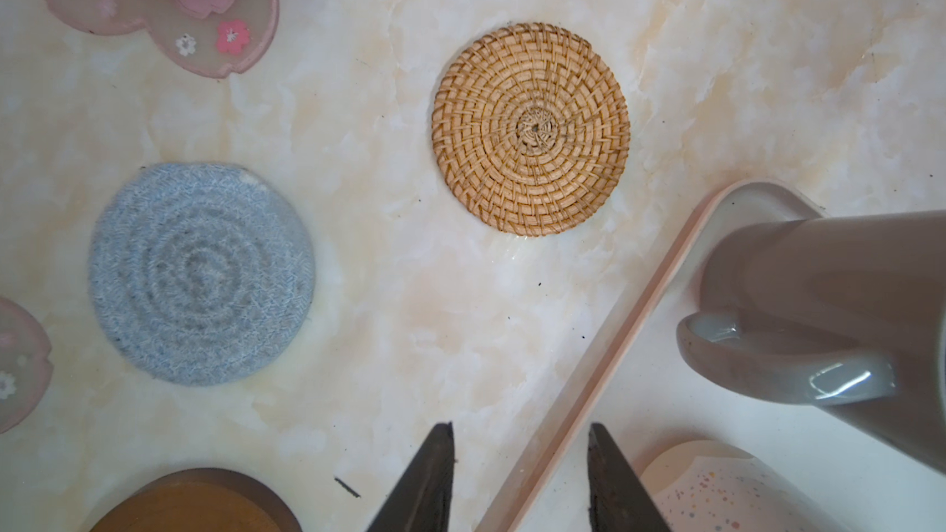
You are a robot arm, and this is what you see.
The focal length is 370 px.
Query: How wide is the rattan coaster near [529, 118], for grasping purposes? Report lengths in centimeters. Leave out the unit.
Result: 10.7
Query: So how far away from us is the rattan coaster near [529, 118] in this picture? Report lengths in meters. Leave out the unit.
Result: 0.202
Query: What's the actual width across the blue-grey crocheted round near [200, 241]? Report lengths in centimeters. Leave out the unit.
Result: 10.7
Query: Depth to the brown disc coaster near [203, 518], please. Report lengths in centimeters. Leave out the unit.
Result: 18.1
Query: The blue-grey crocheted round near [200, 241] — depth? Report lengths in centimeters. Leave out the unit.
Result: 18.7
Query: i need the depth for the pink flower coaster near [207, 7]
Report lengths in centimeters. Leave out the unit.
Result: 19.5
